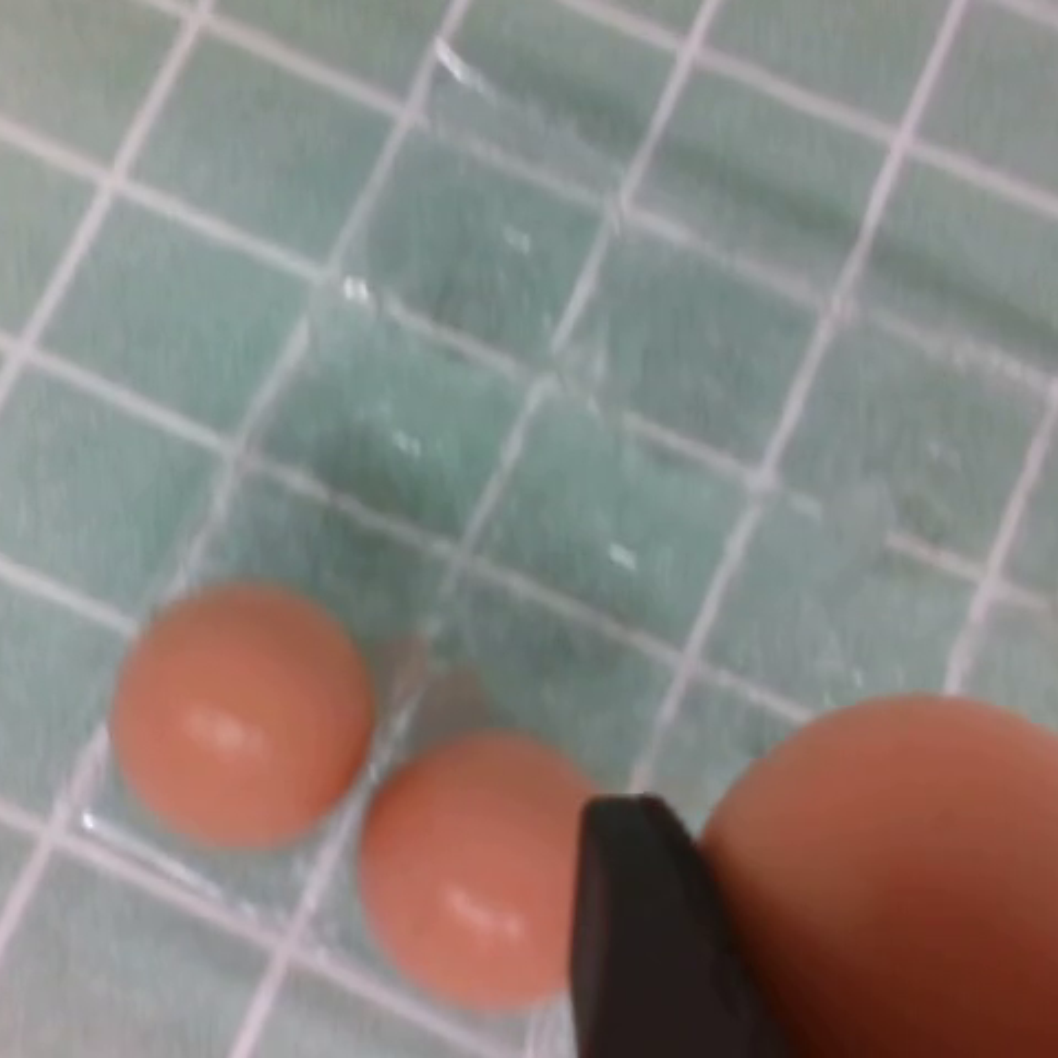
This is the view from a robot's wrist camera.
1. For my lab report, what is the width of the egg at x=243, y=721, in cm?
approx. 4.2 cm
